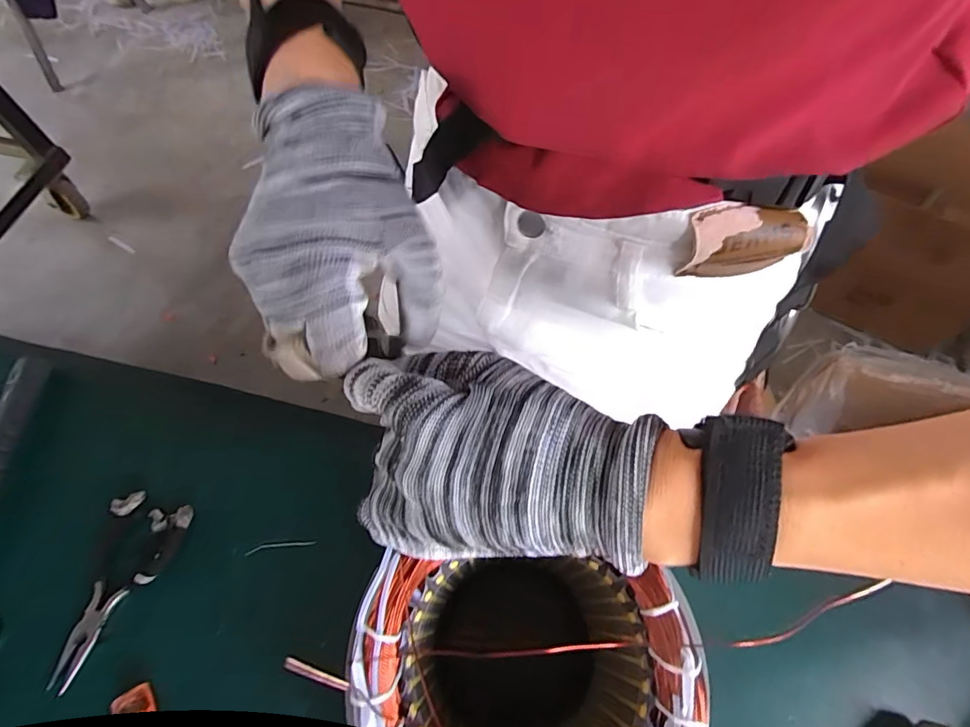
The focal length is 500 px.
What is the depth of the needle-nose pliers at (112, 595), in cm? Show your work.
Opposite edges: (133, 492), (62, 696)
Actual size parallel to the image plane: about 15.4 cm
Size in the image = sqrt((133 - 62)^2 + (696 - 492)^2) = 216 px
Depth = focal length * actual size / size in the image = 500 * 15.4 / 216 = 35.6 cm
